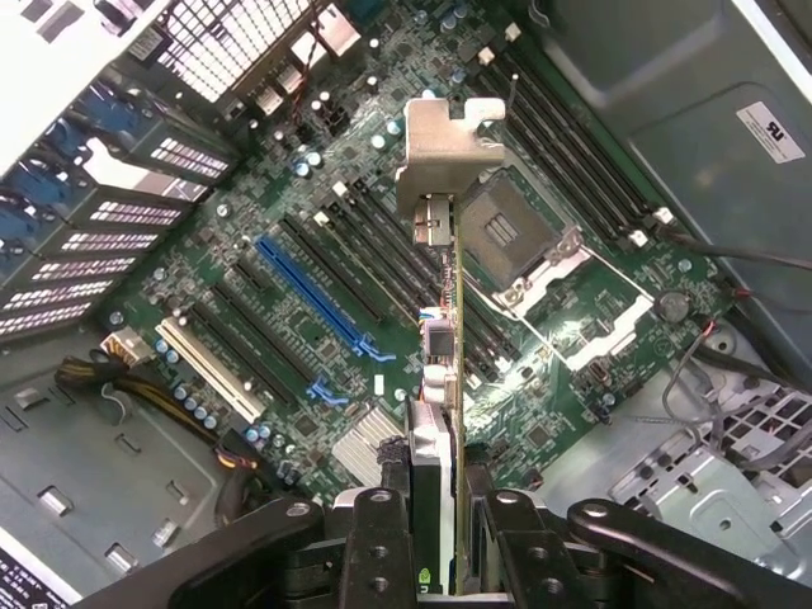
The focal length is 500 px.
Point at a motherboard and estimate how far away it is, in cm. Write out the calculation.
Position in the image: (281, 305)
Edge pixels: (253, 443), (589, 113)
Apparent span = sqrt((589 - 253)^2 + (443 - 113)^2) = 471 px
Real span ≈ 30.4 cm
Distance from the camera = focal length * real span / apparent span = 500 * 30.4 / 471 = 32.3 cm
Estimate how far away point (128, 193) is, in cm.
23.5
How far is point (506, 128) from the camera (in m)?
0.31
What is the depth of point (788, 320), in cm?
30.9
